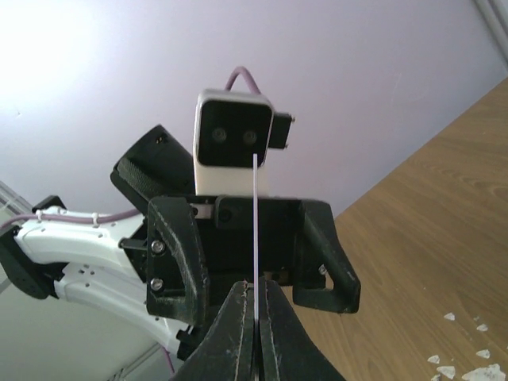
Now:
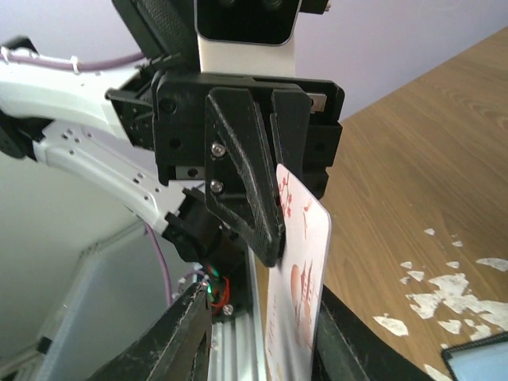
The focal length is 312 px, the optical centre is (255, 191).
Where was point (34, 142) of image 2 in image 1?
[55, 281]
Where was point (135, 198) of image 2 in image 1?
[146, 320]
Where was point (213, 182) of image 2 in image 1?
moved
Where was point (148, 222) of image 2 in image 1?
[161, 343]
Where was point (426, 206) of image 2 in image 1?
[440, 288]
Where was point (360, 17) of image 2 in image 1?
[339, 118]
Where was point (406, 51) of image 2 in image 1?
[389, 138]
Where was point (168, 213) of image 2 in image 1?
[179, 331]
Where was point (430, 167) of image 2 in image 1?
[436, 245]
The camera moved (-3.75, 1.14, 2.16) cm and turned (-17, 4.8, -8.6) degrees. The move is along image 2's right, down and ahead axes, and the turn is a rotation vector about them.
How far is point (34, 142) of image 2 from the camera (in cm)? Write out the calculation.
In image 1: (55, 281)
Lens distortion: small
Corrected for the turn = (55, 281) rotated by (17, -4.8, 8.6) degrees = (17, 155)
Shift in x = 17 - 34 = -17 px
Pixels from centre = 17 - 255 = -238 px
Depth = (focal length * move right - pixels from centre * move ahead) / shift = (312 * (-3.75) - (-238) * 2.16) / (-17) = (-1170 - (-514.08)) / (-17) = -655.92 / (-17) = 38.6 cm
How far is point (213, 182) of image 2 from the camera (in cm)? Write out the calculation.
In image 1: it moved, so can't triangulate
Depth: about 15.2 cm
